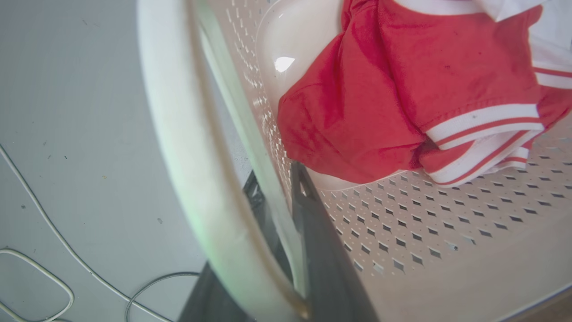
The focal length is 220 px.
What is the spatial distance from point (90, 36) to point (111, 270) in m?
0.50

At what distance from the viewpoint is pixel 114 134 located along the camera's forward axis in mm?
437

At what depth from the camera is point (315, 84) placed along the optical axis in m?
0.21

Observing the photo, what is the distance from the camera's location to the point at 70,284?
18.70 inches

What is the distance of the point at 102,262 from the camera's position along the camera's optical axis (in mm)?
475

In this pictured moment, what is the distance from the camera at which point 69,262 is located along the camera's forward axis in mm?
468

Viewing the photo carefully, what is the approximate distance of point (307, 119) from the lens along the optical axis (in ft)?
0.72

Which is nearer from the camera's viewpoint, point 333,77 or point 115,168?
point 333,77

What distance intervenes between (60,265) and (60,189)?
7.21 inches

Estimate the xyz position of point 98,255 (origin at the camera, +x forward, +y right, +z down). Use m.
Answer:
(0.472, -0.417, 0.228)

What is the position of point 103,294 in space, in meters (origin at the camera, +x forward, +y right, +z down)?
(0.481, -0.417, 0.326)

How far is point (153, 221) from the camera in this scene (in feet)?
1.52

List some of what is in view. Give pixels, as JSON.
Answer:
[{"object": "red garment", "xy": [380, 89]}, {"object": "white side handle", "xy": [170, 133]}]

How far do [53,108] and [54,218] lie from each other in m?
0.24

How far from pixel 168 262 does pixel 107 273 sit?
16.5 cm

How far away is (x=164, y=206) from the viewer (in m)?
0.46

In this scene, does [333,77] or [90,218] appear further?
[90,218]

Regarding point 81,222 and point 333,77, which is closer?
point 333,77
